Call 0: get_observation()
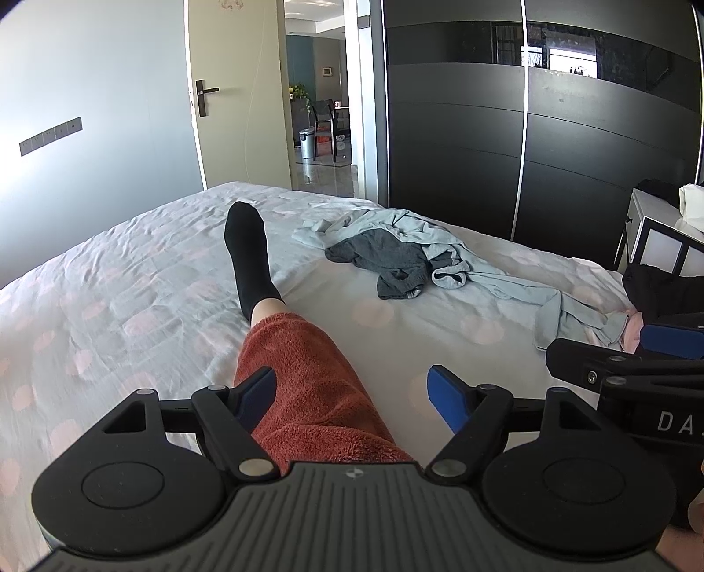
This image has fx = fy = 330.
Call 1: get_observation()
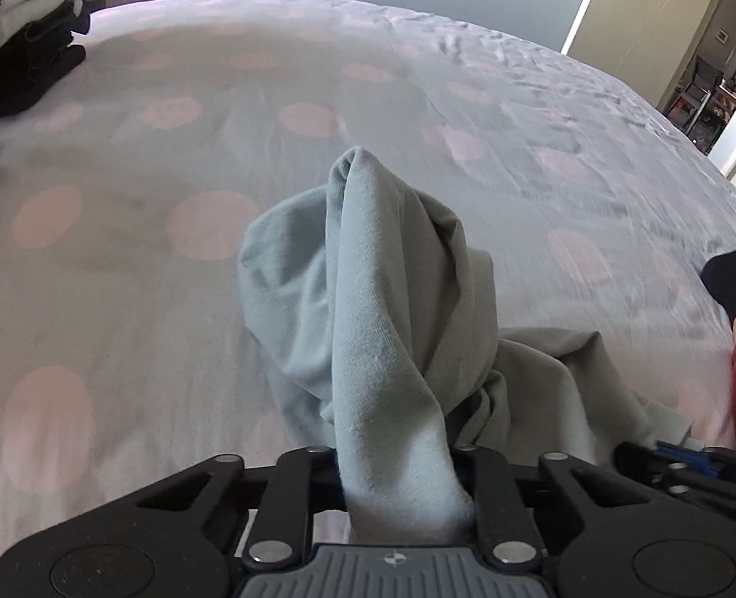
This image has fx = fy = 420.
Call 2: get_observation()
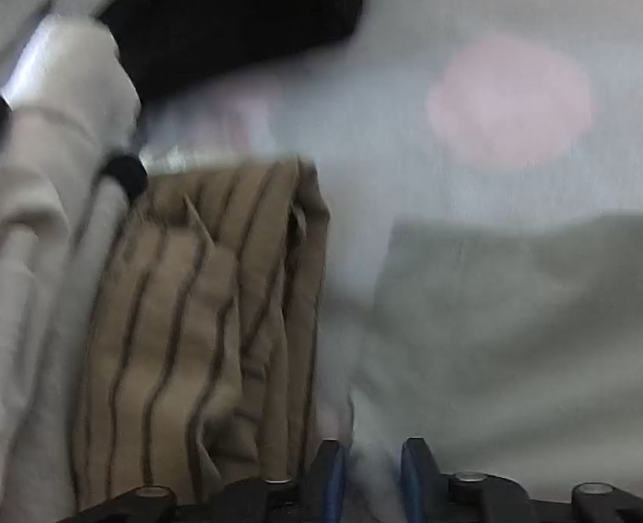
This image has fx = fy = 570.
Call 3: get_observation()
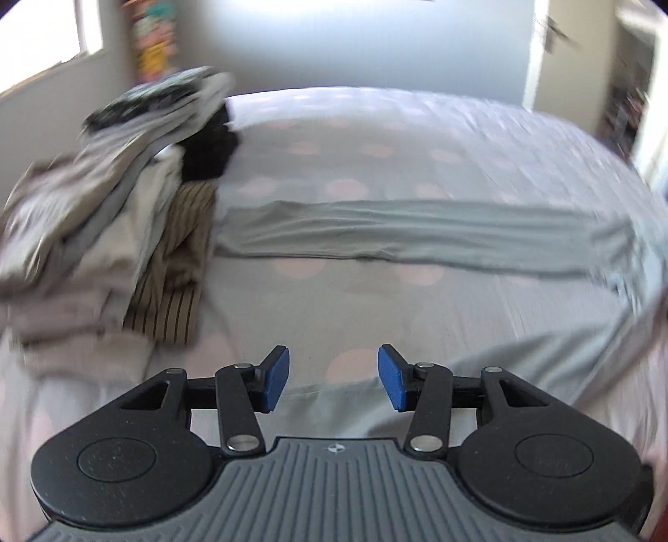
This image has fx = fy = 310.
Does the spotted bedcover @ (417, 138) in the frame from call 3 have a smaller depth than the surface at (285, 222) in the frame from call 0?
yes
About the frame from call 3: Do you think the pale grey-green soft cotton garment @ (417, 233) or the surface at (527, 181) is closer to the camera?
the pale grey-green soft cotton garment @ (417, 233)
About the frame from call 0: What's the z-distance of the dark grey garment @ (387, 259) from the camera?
about 23.8 in
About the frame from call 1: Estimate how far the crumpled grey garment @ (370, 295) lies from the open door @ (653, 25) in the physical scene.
about 94.2 in
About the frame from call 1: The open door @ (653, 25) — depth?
about 54.9 in
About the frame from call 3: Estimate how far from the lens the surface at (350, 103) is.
about 34.5 in
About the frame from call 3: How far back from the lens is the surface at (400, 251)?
about 15.9 in
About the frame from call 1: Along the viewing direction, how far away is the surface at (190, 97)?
about 15.4 in
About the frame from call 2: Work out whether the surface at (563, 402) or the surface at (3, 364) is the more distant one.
the surface at (563, 402)
